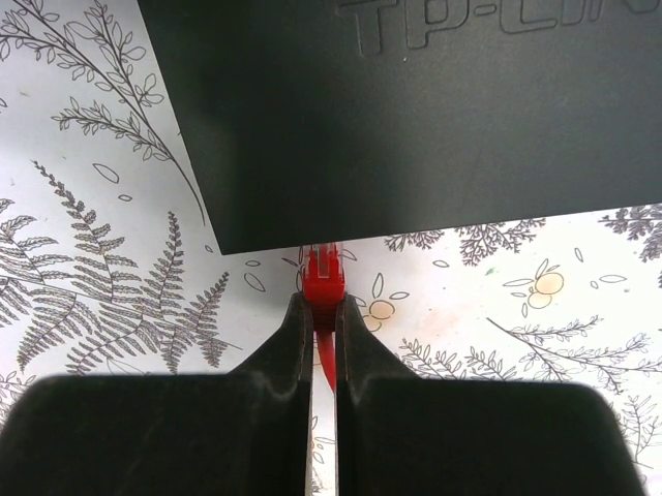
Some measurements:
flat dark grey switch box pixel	(414, 115)
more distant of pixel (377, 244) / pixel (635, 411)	Pixel (635, 411)
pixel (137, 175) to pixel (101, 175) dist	1.1 centimeters
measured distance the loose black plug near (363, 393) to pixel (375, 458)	Loose black plug not visible
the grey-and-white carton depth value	Not in the image
